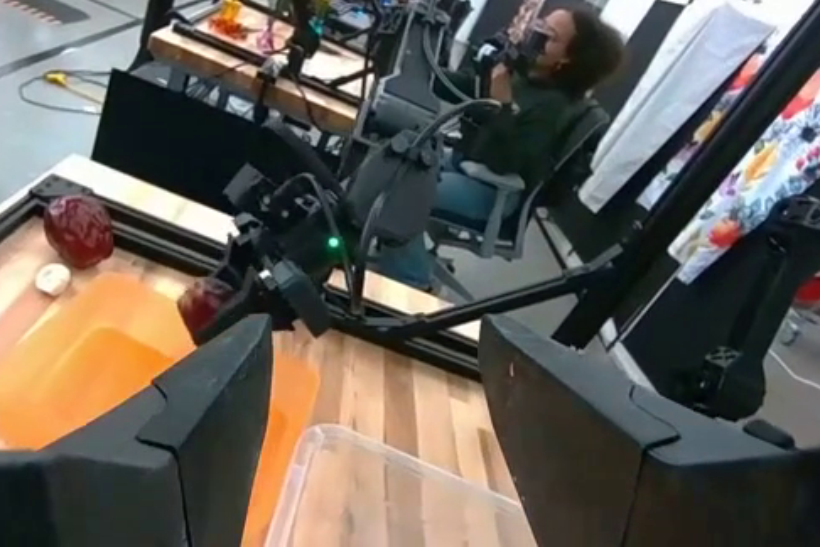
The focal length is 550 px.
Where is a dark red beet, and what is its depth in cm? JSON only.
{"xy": [76, 215], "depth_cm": 63.6}
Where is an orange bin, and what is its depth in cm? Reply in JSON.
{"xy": [95, 353], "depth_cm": 56.0}
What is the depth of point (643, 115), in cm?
335.1
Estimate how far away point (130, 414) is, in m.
0.066
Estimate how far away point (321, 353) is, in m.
0.699
